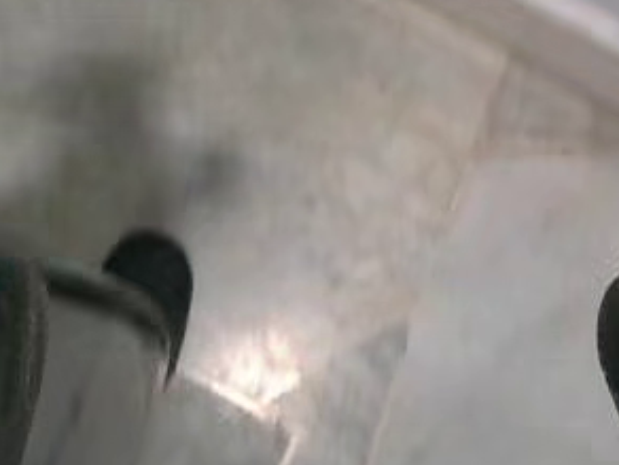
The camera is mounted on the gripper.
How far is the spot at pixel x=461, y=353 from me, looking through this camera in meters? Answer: 0.645 m
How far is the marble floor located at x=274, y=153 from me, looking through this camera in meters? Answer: 0.628 m
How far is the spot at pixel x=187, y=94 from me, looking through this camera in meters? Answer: 0.619 m
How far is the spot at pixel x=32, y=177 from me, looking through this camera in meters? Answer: 0.603 m
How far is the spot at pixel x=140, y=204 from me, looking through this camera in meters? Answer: 0.613 m
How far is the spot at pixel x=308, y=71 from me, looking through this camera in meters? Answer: 0.632 m
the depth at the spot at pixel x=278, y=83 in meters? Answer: 0.629 m
